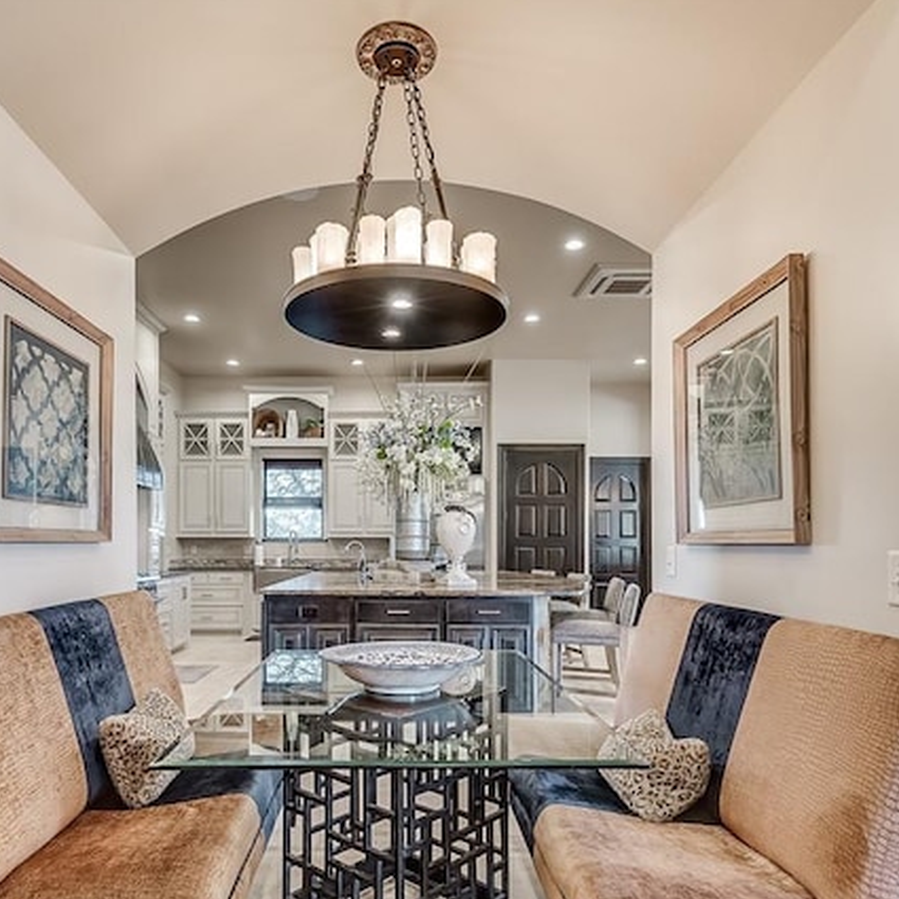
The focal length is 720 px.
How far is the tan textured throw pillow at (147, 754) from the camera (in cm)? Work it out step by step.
Endpoints: (106, 772), (188, 722)
Actual size ≈ 27.2 cm
Apparent size = √((188 - 106)² + (772 - 722)²) = 96 px
Depth = focal length × actual size / apparent size = 720 × 27.2 / 96 = 204.0 cm
